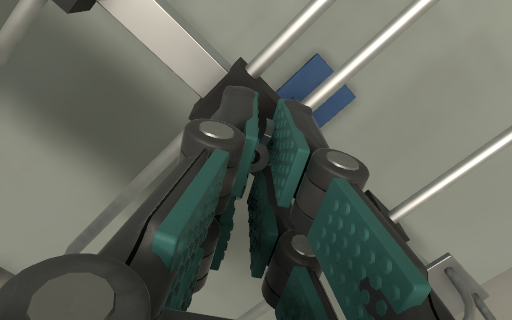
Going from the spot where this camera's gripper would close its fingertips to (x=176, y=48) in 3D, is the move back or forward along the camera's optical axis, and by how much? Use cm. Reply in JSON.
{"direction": "forward", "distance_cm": 3.7}

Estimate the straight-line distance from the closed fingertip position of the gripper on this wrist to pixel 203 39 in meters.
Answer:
0.086

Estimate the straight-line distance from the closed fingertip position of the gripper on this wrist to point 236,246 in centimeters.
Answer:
25.1

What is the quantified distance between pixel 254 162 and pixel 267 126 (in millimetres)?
22

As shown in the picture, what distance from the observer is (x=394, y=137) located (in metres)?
0.310

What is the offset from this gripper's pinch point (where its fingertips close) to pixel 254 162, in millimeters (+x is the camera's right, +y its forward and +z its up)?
(1, 13, 3)

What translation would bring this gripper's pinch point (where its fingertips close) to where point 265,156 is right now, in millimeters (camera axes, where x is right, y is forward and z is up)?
(5, 10, 5)

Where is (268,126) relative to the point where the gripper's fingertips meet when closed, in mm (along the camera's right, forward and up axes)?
(6, -4, 16)

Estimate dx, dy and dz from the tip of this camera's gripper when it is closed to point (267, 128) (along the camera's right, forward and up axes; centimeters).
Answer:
(0.5, -0.4, 1.5)

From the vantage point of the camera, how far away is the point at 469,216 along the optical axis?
352 mm

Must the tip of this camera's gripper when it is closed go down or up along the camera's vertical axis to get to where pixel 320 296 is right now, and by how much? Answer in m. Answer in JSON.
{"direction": "down", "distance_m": 0.032}

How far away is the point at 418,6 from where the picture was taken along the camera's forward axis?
0.491 feet

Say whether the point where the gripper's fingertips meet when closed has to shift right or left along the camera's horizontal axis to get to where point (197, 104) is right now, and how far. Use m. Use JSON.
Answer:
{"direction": "left", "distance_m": 0.029}

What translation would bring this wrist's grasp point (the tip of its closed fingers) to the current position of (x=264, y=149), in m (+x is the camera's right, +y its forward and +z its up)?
(0.005, 0.009, 0.008)

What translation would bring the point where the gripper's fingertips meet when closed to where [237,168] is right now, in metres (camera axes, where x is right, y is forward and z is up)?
(-0.004, -0.041, 0.002)

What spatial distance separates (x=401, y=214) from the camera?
0.200 metres

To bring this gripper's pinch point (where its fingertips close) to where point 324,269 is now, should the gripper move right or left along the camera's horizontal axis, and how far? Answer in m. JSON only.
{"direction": "right", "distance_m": 0.017}

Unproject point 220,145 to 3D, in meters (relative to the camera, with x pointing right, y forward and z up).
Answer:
(-0.008, 0.080, 0.003)
